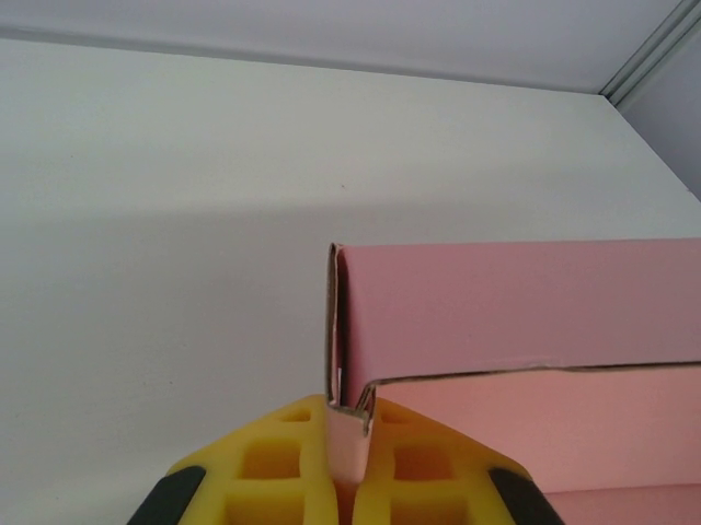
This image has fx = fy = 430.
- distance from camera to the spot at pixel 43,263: 25.3 cm
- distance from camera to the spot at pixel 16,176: 27.9 cm
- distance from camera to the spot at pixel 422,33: 52.8 cm
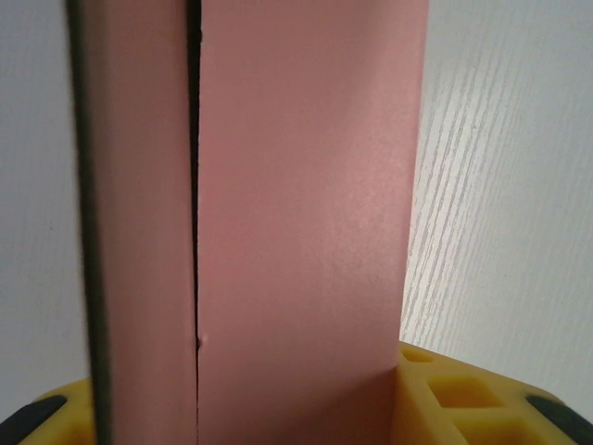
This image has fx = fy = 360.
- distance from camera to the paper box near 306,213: 6.5 cm
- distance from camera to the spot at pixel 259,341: 6.6 cm
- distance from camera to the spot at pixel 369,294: 6.8 cm
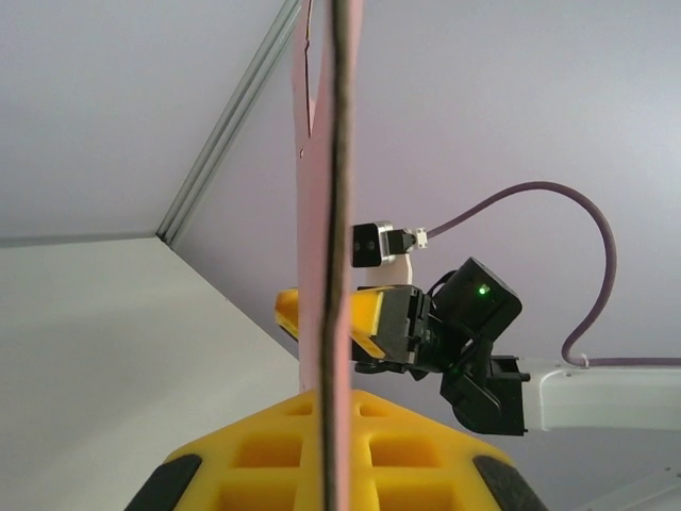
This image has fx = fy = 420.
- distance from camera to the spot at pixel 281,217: 82.4 cm
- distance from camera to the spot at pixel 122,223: 79.9 cm
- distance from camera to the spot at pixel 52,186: 61.5 cm
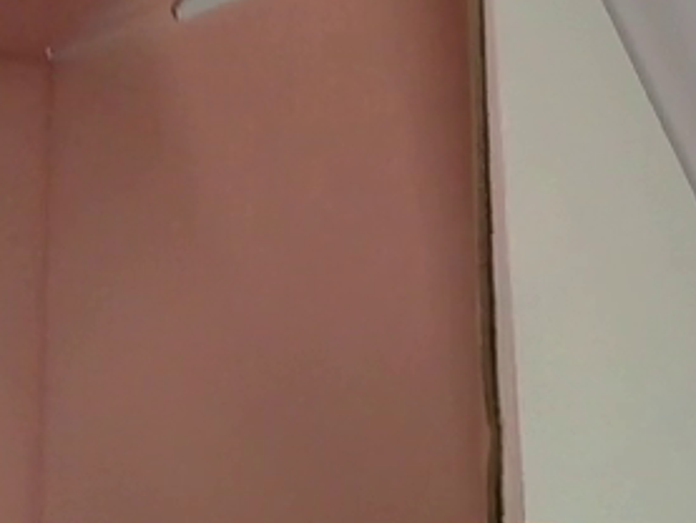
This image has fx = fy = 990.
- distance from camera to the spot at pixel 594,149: 46.3 cm
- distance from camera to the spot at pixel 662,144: 51.0 cm
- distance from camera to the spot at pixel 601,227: 44.5 cm
